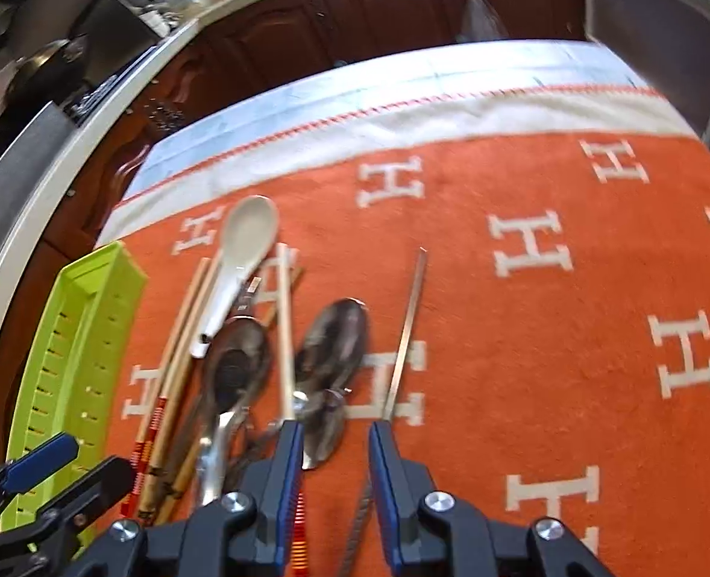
What distance separates pixel column 67, row 90 from the camera?
=> 22.9 inches
What distance separates pixel column 141, row 143 from the camera?
=> 24.0 inches
What distance separates pixel column 174, row 344 from the camera?
=> 9.5 inches
What distance separates pixel column 518, row 331 from the camera?
=> 6.9 inches
What distance separates pixel column 154, row 114 from the camera?
=> 25.4 inches
What distance separates pixel column 65, row 120 from the camera?
=> 18.0 inches
What's the camera's distance to pixel column 396, row 491?
=> 3.1 inches
